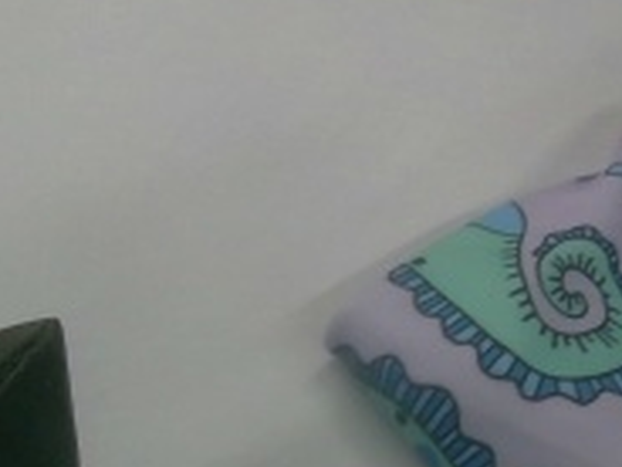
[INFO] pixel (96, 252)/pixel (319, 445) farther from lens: pixel (96, 252)
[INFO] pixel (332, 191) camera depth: 0.19 meters
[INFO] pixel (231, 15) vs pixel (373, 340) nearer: pixel (373, 340)
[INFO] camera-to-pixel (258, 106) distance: 0.20 meters
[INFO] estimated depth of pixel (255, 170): 0.19 meters
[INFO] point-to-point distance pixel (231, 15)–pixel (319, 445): 0.14 meters
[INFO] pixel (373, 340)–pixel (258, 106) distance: 0.09 meters
